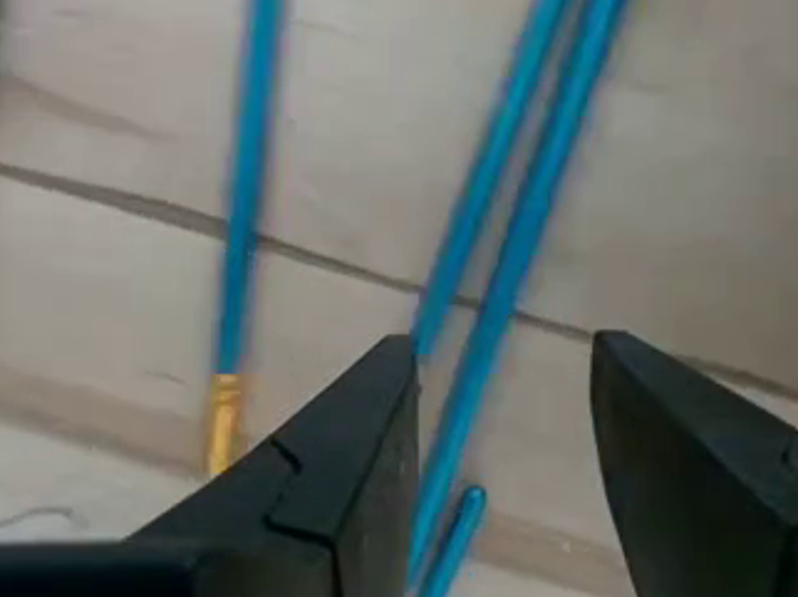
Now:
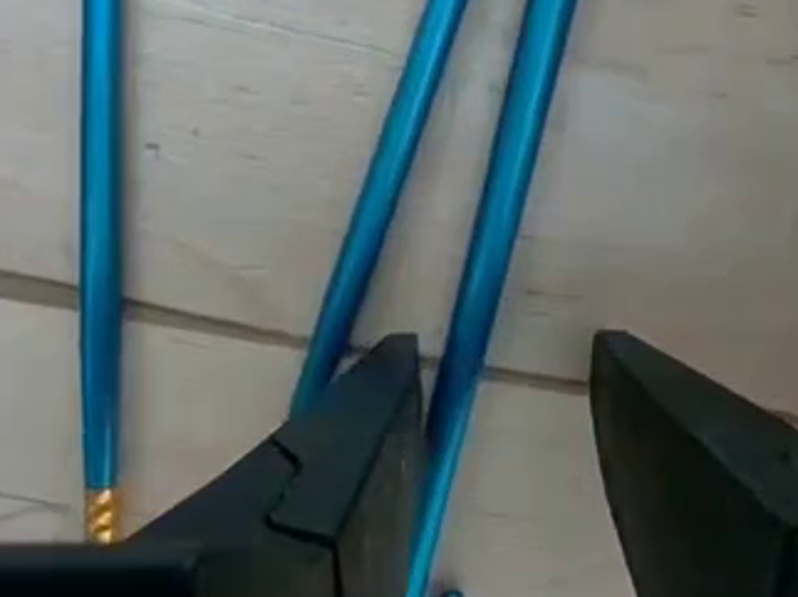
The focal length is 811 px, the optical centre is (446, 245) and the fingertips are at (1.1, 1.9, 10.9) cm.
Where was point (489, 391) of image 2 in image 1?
[521, 333]
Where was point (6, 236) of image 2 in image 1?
[179, 179]
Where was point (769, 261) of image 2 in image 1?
[761, 255]
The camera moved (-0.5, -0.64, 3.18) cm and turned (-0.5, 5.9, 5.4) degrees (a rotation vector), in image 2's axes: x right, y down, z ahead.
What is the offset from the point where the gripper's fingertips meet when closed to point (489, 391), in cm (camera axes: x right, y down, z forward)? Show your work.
In image 1: (521, 333)
Lens distortion: small
Without the rotation = (521, 333) rotated by (0.5, -5.9, -5.4) degrees = (445, 322)
Shift in y = 322 - 391 = -69 px
Pixels from centre = 322 - 245 = 77 px
Depth = (focal length × move down - pixels from centre × move ahead) / shift = (811 × (-0.64) - 77 × 3.18) / (-69) = (-519.04 - 244.86) / (-69) = -763.9 / (-69) = 11.1 cm
Right of the camera = (x - centre x) × depth / focal length = (489 - 446) × 11.1 / 811 = 0.6 cm
Down from the camera = (y - centre y) × depth / focal length = (391 - 245) × 11.1 / 811 = 2.0 cm
Offset = (right, down, depth) - fingertips = (0.6, 2.0, 11.1) - (1.1, 1.9, 10.9) = (-0.5, 0.1, 0.2) cm
Would closing now pinch that exact spot? yes
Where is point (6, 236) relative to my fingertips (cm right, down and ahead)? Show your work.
In image 1: (179, 179)
Lens distortion: small
Without the rotation = (179, 179) rotated by (0.5, -5.9, -5.4) degrees = (77, 200)
Shift in x = 77 - 6 = 71 px
Pixels from centre = 77 - 446 = -369 px
Depth = (focal length × move right - pixels from centre × move ahead) / shift = (811 × (-0.5) - (-369) × 3.18) / 71 = (-405.5 - (-1173.42)) / 71 = 767.92 / 71 = 10.8 cm
Right of the camera = (x - centre x) × depth / focal length = (6 - 446) × 10.8 / 811 = -5.9 cm
Down from the camera = (y - centre y) × depth / focal length = (236 - 245) × 10.8 / 811 = -0.1 cm
Offset = (right, down, depth) - fingertips = (-5.9, -0.1, 10.8) - (1.1, 1.9, 10.9) = (-7.0, -2.0, -0.1) cm
Would closing now pinch that exact spot? no
